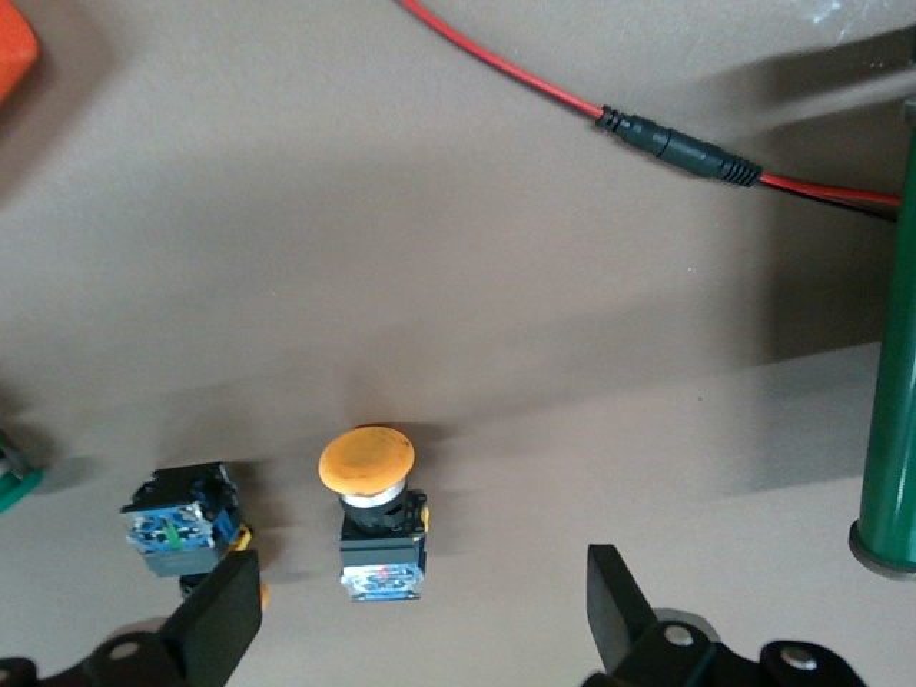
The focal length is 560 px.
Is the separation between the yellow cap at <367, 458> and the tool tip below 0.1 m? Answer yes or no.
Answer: Yes
